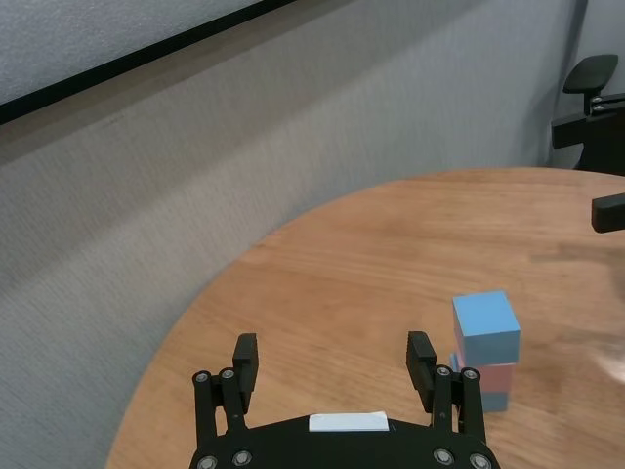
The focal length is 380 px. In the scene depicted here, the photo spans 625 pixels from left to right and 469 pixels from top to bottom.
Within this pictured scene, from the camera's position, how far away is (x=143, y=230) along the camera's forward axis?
0.39m

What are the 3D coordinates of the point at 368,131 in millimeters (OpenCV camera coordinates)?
(93, -165, 591)

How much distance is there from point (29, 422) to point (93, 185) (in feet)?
0.77

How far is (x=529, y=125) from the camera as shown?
106.7 centimetres

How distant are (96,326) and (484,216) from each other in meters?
0.42

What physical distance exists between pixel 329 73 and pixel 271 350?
0.36 metres

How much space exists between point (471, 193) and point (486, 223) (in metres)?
0.06

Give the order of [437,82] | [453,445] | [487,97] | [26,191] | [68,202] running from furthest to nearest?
[487,97] → [437,82] → [68,202] → [26,191] → [453,445]

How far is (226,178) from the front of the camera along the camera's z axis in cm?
43.8

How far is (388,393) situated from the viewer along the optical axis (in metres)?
0.29

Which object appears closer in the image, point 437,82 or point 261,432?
point 261,432

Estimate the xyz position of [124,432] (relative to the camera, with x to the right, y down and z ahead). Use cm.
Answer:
(-15.7, 16.6, 32.5)

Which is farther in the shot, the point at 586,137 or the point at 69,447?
the point at 69,447

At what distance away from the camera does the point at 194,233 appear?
42.9cm

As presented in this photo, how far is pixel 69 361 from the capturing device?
37.1 cm

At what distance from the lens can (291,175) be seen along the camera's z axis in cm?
50.5

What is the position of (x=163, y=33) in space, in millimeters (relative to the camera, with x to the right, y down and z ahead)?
(-126, -179, 332)

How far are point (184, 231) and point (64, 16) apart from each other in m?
0.21

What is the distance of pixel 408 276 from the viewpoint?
0.38m

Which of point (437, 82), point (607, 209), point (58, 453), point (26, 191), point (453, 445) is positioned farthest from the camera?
point (437, 82)

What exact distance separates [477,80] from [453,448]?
0.84m

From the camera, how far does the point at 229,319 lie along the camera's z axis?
0.40 metres

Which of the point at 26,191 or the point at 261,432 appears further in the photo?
the point at 26,191
